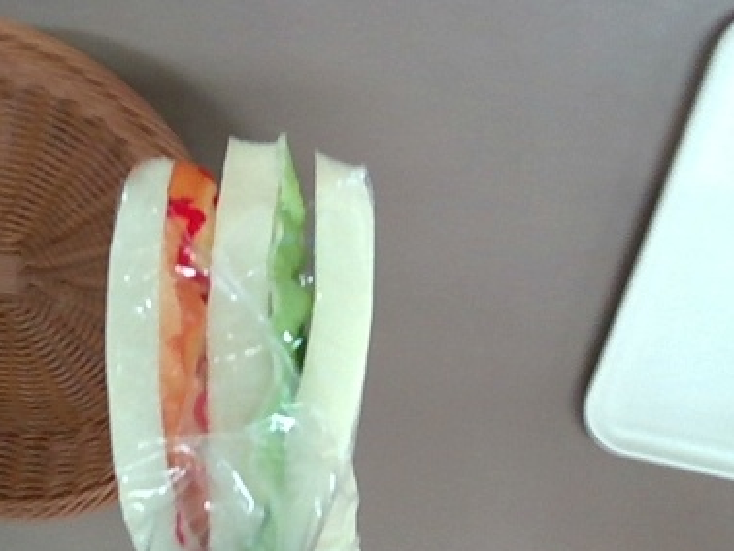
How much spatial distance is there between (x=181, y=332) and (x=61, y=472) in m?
0.362

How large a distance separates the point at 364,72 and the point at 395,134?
3.7cm

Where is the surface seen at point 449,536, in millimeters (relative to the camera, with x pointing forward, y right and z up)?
(500, 55, -175)

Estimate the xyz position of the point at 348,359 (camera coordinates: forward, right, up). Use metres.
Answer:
(0.147, -0.004, -0.017)

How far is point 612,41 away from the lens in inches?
15.61

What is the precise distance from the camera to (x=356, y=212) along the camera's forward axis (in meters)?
0.160

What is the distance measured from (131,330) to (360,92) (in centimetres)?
29.2

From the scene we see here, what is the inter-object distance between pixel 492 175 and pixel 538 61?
64 mm

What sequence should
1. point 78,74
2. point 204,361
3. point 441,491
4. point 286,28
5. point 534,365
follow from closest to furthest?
1. point 204,361
2. point 78,74
3. point 286,28
4. point 534,365
5. point 441,491

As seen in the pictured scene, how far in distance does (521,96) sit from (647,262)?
0.119m

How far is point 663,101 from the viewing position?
0.405 m

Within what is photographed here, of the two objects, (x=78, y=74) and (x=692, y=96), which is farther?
(x=692, y=96)

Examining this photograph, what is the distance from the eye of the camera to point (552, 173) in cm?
42.0

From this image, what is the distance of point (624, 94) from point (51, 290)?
34.1 centimetres

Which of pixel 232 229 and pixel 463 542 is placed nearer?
pixel 232 229

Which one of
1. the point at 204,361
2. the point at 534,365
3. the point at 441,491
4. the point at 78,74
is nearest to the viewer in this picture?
the point at 204,361

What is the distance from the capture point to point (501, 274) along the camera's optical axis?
440 mm

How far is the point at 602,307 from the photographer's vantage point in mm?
443

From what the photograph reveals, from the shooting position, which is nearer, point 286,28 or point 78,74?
point 78,74

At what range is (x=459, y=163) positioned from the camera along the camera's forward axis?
1.379 ft

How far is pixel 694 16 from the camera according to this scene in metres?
0.390

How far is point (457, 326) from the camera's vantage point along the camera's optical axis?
17.77 inches

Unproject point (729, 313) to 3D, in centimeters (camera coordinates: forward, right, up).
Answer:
(43.7, 20.8, -2.2)
